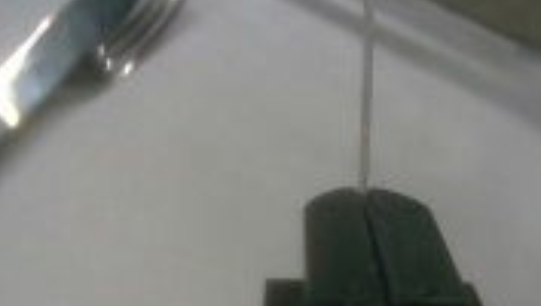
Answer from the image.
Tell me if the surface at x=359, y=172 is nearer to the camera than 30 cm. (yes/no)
Yes
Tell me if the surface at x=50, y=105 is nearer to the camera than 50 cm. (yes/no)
Yes
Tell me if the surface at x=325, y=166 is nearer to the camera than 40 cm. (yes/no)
Yes
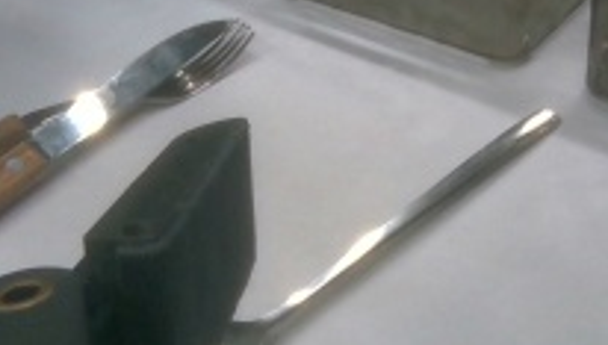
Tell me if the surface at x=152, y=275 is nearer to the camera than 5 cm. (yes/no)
No
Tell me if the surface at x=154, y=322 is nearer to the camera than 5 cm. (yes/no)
No
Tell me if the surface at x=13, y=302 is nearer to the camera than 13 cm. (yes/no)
Yes
